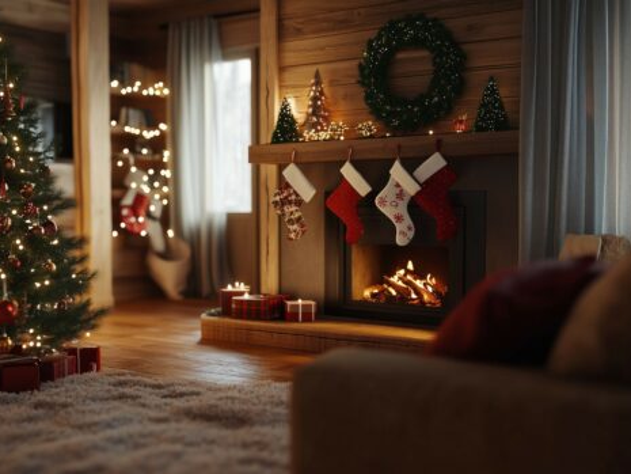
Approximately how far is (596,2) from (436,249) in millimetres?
1580

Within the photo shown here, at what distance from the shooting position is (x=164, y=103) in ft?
22.6

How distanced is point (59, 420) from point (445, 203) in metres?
2.28

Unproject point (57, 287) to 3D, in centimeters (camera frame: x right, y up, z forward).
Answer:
(-121, -24, 354)

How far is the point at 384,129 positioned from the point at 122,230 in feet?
10.4

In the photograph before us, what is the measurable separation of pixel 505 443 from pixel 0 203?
2.69 m

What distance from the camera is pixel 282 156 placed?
4.59m

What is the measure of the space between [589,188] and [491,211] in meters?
0.51

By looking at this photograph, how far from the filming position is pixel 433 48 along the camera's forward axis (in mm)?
4169

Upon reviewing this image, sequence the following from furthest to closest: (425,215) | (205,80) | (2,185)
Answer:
(205,80)
(425,215)
(2,185)

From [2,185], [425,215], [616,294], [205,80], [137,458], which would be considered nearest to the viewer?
[616,294]

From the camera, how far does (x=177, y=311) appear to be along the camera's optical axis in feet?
19.0

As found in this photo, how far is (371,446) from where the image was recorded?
151cm

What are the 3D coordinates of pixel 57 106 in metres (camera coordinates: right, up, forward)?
(-2.17, 1.09, 6.33)

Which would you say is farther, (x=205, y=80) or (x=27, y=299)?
(x=205, y=80)

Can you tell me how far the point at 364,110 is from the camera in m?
4.47

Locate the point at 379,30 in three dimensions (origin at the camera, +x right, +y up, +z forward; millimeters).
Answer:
(367, 1189, 4379)

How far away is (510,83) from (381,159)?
0.82 meters

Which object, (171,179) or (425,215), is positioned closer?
(425,215)

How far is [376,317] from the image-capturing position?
446 cm

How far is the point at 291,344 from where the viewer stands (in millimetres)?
4311

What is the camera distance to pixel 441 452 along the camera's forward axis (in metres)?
1.43
